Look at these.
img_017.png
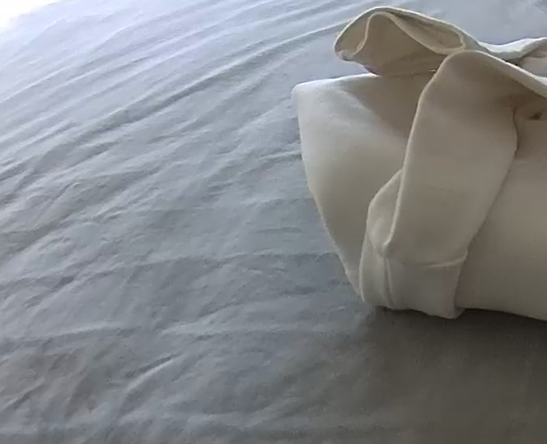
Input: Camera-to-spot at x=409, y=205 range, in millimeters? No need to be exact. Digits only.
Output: 232
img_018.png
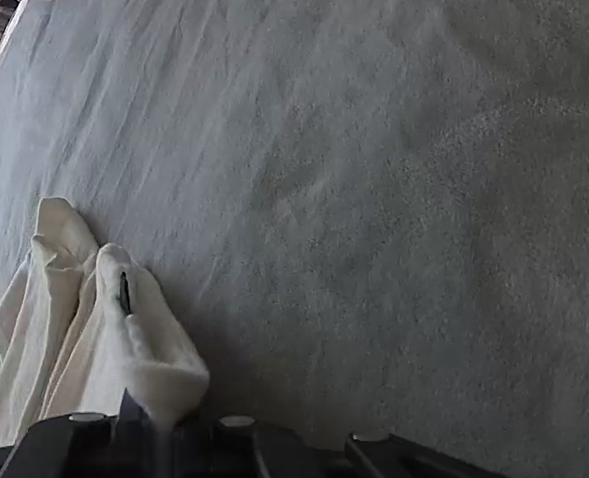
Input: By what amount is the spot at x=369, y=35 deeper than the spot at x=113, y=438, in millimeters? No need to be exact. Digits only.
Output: 84
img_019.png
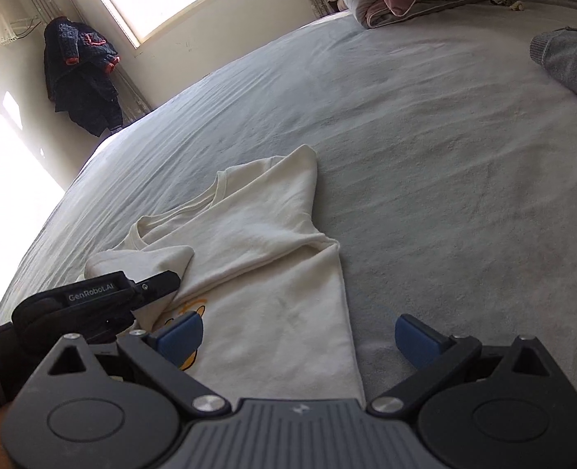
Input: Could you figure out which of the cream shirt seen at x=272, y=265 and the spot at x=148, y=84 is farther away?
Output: spot at x=148, y=84
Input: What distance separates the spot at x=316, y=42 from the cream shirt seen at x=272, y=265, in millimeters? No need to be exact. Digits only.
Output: 762
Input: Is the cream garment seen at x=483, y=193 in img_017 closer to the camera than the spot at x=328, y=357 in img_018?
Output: no
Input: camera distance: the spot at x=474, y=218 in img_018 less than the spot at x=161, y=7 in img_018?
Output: yes
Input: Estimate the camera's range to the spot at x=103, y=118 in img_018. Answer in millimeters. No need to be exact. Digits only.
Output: 382
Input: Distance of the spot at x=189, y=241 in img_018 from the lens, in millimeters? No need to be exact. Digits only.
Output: 233
